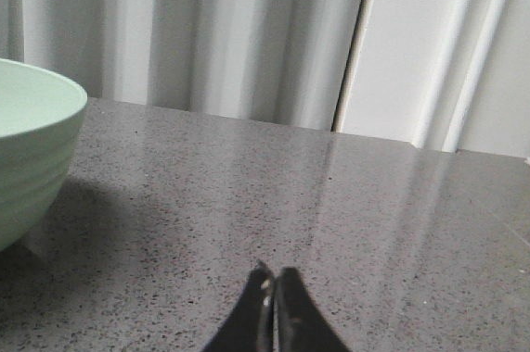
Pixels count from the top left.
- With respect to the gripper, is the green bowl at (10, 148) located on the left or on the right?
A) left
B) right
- A
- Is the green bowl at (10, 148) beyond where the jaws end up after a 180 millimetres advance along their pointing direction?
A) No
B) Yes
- A
